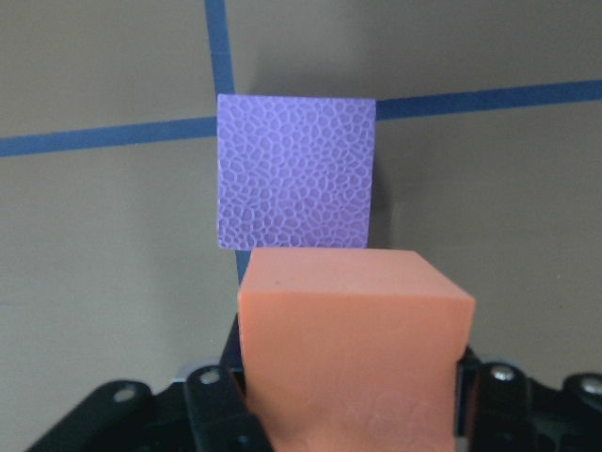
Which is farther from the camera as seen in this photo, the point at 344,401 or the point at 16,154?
the point at 16,154

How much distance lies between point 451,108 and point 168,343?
7.86 inches

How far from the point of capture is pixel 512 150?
224 millimetres

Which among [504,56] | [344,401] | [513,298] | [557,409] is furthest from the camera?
[513,298]

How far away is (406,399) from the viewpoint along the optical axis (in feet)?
0.39

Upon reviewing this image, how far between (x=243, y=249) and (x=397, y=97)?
4.47 inches

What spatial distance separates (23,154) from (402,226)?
205 mm

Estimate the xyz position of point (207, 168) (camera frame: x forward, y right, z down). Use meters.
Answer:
(0.230, -0.053, -0.030)

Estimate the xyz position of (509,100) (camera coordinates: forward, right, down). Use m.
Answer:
(0.219, 0.100, -0.062)

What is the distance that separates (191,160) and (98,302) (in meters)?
0.10

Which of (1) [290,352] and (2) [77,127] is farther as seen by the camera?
(2) [77,127]

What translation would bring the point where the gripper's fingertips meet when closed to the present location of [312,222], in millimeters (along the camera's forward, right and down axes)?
(8, -10, -40)

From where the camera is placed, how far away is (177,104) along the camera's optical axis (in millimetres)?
224

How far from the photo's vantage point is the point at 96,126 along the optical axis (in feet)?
0.75

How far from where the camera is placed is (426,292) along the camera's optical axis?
11.6 cm

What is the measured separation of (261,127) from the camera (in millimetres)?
160

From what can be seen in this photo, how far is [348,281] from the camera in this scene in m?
0.12

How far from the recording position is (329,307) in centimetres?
11.2

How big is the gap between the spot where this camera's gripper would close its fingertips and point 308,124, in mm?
76

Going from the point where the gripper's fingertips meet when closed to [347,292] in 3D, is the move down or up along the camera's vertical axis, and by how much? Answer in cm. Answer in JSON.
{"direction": "up", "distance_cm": 2.1}

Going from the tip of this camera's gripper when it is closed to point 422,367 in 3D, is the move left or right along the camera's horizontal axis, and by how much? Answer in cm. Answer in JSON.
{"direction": "right", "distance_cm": 1.9}

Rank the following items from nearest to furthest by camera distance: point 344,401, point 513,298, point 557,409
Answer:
point 557,409 < point 344,401 < point 513,298

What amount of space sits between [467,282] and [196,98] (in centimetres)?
17.3

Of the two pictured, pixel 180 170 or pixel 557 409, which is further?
pixel 180 170

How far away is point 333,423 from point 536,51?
0.20 meters

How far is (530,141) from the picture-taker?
0.22 meters

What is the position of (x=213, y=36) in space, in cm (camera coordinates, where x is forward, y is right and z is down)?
(21.7, -4.7, -9.3)
